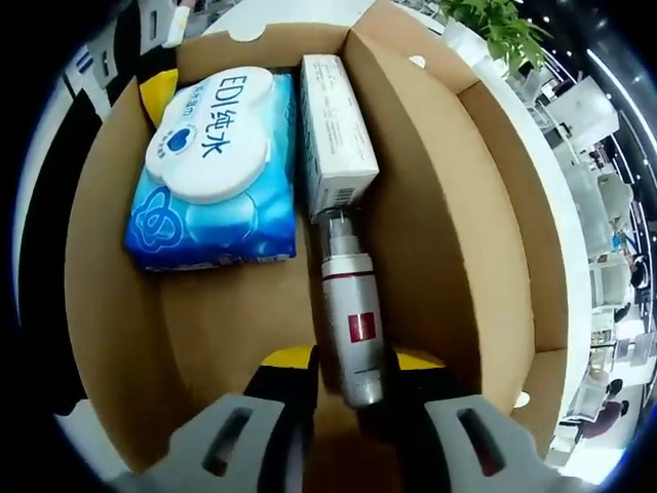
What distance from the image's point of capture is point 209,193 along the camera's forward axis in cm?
7.7

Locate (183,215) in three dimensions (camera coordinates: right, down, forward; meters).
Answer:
(-0.074, -0.017, 0.078)

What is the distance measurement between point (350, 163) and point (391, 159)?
20 millimetres

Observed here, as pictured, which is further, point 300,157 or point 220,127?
point 300,157

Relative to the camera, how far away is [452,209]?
71 mm

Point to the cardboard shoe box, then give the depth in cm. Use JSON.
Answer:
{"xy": [431, 205], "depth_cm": 7.8}

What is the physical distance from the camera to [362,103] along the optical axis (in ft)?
0.35

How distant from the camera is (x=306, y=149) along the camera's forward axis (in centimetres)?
11.3

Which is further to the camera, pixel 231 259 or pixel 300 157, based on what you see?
pixel 300 157

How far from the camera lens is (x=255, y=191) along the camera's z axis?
0.290 ft

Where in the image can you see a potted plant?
(493, 26)

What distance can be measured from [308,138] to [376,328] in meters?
0.11

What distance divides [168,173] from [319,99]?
0.09m

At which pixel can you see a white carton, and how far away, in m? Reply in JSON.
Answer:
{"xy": [337, 134], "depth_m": 0.095}

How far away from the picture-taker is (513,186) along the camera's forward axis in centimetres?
15.3

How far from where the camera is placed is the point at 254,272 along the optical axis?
131mm

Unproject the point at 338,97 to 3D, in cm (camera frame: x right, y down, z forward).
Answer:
(-0.4, -8.9, 10.2)

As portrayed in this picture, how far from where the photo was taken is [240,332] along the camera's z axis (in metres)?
0.12

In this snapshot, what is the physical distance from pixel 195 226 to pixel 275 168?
4.7cm

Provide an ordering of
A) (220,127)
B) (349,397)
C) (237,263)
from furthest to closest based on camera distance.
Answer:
(237,263) → (349,397) → (220,127)

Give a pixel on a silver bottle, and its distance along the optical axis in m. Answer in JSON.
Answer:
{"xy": [349, 308], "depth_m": 0.113}
